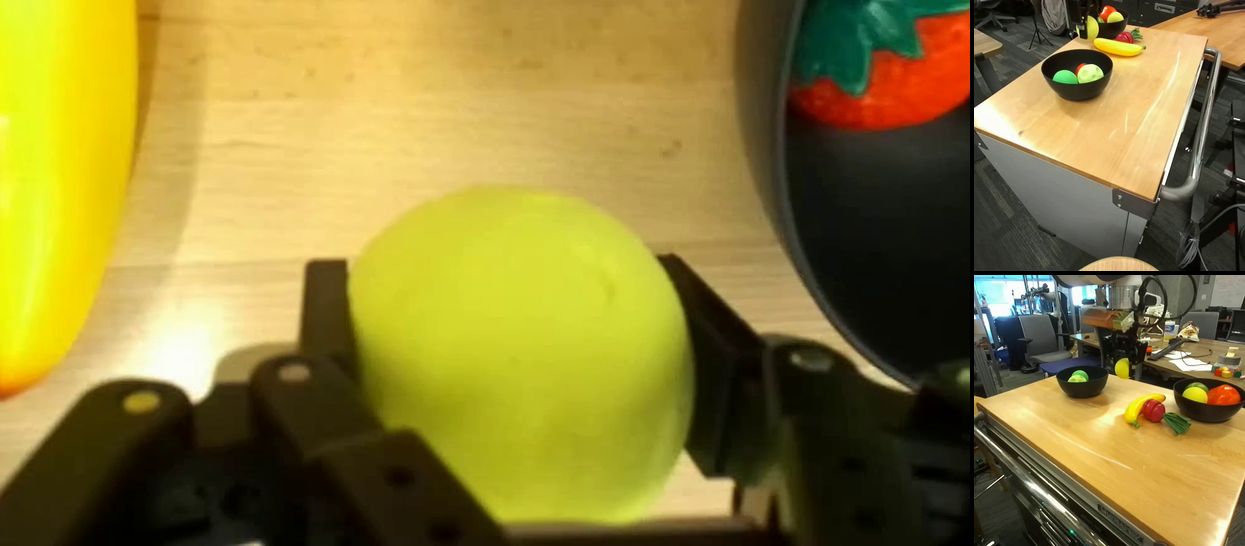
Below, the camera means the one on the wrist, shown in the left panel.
**Where along the depth axis is the yellow-green round fruit at (524,374), counting from the camera? Tell me briefly.**
Estimated at 0.135 metres.

**Now find how far the spot at pixel (234,334) is from the spot at pixel (934,60). Tell me briefly.**
Around 0.193 metres, point to point.

**distance from camera to the spot at pixel (234,334)? Tell me briefly.**
0.261 metres, roughly.

**I want to know how far the spot at pixel (887,169) is from the camera. Answer in a sentence.**
I'd estimate 0.274 metres.

**Quick one: how much further out is the spot at pixel (425,82) than the spot at pixel (604,472)? Answer in a sentence.**
The spot at pixel (425,82) is farther by 0.101 metres.

**What distance is the spot at pixel (618,123) from the camera at? Tell me briefly.**
Roughly 0.254 metres.

